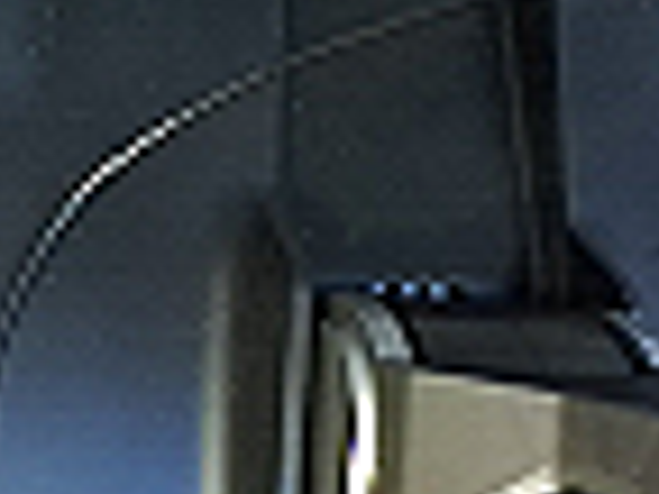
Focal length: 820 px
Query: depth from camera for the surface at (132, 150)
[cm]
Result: The surface at (132, 150) sits 38.1 centimeters from the camera.
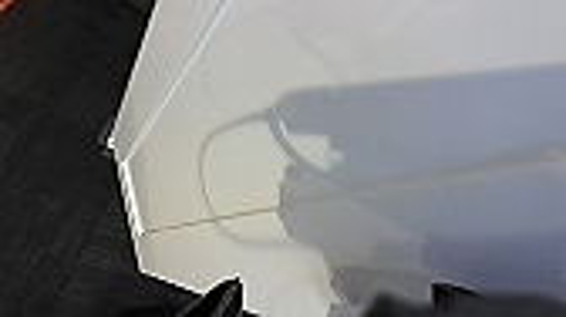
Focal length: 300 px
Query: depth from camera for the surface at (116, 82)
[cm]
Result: The surface at (116, 82) sits 99.1 centimeters from the camera.
